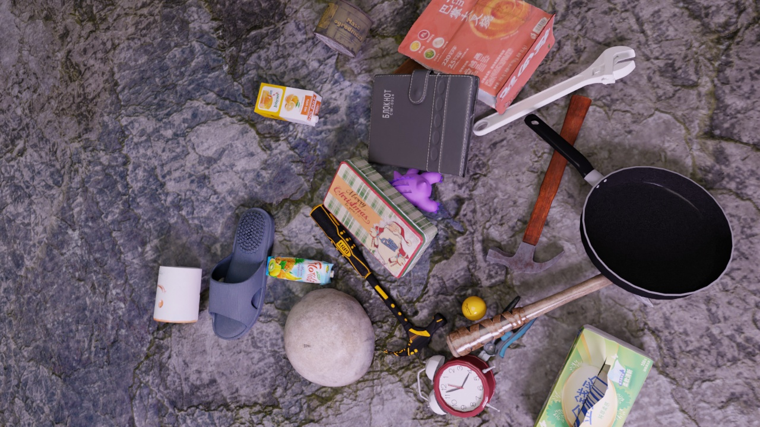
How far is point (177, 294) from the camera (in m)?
1.032
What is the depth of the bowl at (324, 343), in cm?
95.1
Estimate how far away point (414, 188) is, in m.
0.916
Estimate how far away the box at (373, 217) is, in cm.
94.1
